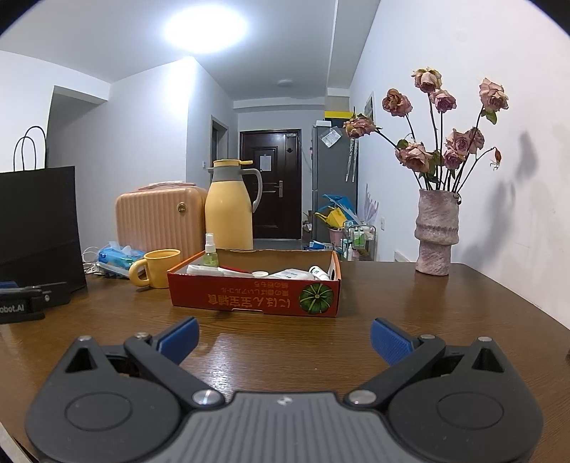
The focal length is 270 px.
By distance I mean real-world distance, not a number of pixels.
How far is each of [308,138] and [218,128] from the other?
1.612 m

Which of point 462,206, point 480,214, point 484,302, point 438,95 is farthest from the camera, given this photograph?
point 462,206

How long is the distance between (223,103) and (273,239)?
261.1 cm

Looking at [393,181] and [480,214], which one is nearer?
[480,214]

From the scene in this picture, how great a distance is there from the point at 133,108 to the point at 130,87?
37.7 centimetres

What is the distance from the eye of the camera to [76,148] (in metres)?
2.755

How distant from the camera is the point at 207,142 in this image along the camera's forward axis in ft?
11.042

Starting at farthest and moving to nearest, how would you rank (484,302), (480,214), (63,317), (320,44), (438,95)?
(320,44) > (480,214) > (484,302) > (438,95) > (63,317)

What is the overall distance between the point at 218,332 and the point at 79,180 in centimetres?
396.8

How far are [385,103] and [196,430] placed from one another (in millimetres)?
691

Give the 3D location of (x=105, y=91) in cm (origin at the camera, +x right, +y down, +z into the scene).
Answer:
(-251.3, -230.6, 252.7)

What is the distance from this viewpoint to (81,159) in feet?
9.145

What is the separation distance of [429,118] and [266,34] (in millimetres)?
2265

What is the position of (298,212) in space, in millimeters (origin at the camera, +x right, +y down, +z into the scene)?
(234, -797, 4786)

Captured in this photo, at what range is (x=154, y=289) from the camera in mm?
576

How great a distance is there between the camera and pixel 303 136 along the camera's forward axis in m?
4.465

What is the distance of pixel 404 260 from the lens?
148.3cm

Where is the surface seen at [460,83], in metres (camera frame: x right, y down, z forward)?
(0.667, -0.661, 0.681)

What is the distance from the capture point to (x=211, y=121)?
133.12 inches

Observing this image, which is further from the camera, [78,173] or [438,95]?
[78,173]

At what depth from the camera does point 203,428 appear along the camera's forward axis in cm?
4.7

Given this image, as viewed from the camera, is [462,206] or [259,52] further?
[259,52]

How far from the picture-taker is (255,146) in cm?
459.5
